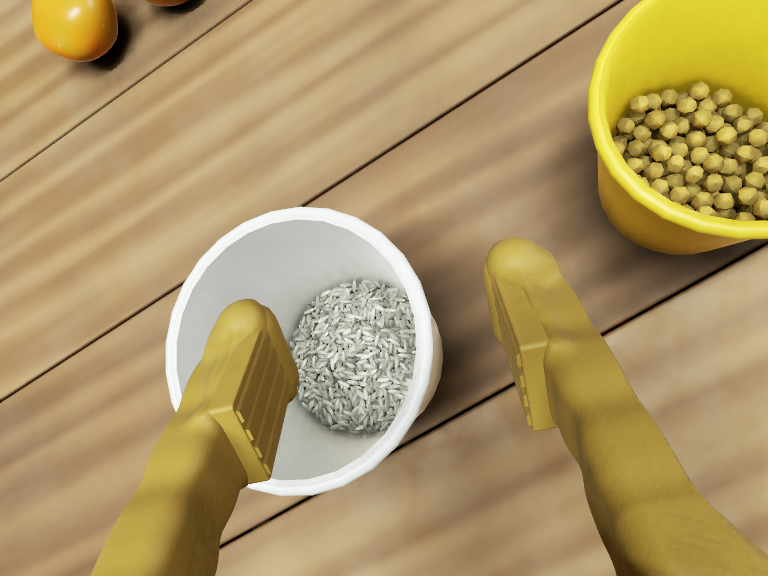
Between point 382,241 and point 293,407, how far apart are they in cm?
12.3

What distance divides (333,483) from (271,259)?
0.103 metres

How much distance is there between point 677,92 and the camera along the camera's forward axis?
0.251 m

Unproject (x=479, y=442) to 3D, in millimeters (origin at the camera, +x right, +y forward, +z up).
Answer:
(49, 269, -80)

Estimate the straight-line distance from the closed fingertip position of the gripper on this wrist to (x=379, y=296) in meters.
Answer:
0.150

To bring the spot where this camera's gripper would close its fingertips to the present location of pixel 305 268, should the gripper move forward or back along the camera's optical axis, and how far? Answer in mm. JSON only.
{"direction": "forward", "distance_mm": 123}

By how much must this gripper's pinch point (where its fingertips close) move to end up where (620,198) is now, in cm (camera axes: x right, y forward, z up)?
(9.8, 8.0, 4.6)

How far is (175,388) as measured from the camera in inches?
8.05

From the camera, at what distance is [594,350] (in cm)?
9.1

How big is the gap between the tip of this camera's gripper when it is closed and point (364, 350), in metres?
0.151

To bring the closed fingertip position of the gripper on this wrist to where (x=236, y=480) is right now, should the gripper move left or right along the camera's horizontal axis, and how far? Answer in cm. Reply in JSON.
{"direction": "left", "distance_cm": 3.0}

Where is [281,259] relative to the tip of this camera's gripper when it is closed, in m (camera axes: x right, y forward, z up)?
(-0.048, 0.105, 0.022)

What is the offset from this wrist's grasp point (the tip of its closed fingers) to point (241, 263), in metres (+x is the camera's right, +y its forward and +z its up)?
(-0.062, 0.090, 0.019)

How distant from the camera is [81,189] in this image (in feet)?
1.194

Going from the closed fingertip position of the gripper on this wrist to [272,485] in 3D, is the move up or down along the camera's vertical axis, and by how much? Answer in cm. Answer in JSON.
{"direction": "down", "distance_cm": 6.3}

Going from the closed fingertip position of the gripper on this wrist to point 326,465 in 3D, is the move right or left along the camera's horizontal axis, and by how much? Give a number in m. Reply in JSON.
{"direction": "left", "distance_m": 0.023}

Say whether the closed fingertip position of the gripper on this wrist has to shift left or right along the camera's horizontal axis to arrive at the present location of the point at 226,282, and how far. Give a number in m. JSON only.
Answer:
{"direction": "left", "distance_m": 0.069}

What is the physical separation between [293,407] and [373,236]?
12.3cm

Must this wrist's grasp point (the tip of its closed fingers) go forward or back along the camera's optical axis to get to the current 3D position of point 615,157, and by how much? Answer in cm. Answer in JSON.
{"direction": "forward", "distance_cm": 5.2}

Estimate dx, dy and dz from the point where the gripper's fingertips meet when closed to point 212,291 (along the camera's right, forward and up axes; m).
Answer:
(-0.073, 0.087, 0.007)
